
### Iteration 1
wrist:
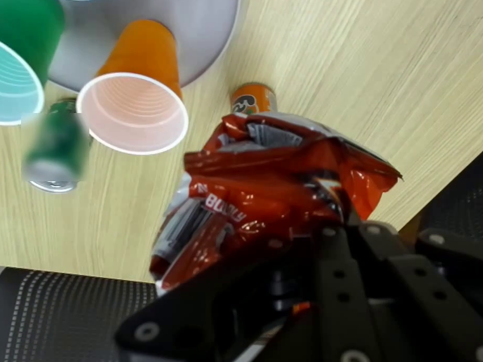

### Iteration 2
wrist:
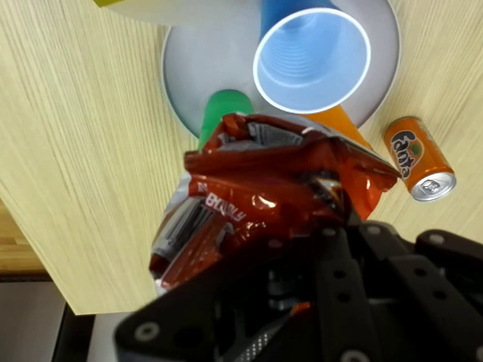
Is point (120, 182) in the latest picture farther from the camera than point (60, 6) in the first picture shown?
Yes.
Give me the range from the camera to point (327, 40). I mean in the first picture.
Roughly 0.413 m.

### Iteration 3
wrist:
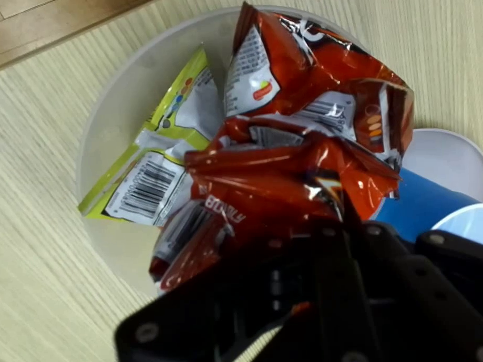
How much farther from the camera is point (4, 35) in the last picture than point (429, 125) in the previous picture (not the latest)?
0.386 m.
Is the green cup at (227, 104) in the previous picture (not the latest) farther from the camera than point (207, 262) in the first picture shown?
Yes.
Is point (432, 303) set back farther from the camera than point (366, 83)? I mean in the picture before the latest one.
No.
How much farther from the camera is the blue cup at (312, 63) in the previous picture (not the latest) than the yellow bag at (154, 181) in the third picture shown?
0.148 m.
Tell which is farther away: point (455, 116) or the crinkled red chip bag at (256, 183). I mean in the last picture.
Point (455, 116).
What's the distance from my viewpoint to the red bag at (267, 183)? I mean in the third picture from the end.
Roughly 0.136 m.
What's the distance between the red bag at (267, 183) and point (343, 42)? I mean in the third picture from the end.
Roughly 0.333 m.
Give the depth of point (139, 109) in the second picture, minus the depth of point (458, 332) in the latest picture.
0.394 m.
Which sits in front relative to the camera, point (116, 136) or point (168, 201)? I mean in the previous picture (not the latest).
Point (116, 136).
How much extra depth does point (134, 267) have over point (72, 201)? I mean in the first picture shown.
Roughly 0.151 m.
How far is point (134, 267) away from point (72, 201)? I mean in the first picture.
Roughly 0.214 m.
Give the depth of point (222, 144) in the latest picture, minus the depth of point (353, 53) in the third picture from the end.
-0.268 m.
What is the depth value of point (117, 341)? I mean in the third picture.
Roughly 0.084 m.
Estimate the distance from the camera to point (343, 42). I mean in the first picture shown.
Roughly 0.415 m.
